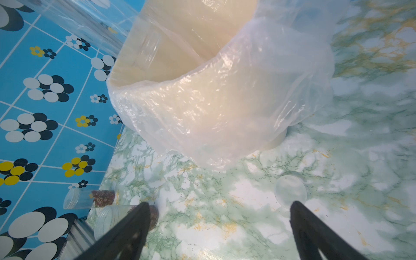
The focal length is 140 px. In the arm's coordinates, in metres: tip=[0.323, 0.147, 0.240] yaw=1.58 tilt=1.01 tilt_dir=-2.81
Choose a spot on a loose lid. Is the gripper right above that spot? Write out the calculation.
Loose lid: at (290, 190)
Going straight down, the gripper lands at: (271, 208)
Gap right in the picture: about 0.038 m
Gap up in the picture: about 0.028 m
Picture right, in the arm's axes = (cos(yaw), sin(yaw)) = (cos(1.58), sin(1.58)) = (-0.009, 1.000)
Picture up, in the arm's axes = (-sin(yaw), cos(yaw)) = (-1.000, -0.009)
Move = gap right * picture right + gap up * picture up = 0.038 * (-0.009, 1.000) + 0.028 * (-1.000, -0.009) = (-0.028, 0.038) m
Goal = tip + move = (0.323, 0.147) + (-0.028, 0.038) = (0.295, 0.185) m
Length of the move = sqrt((-0.028)^2 + 0.038^2) = 0.047 m
Lined up (within 0.02 m)? 0.047 >= 0.02, so no
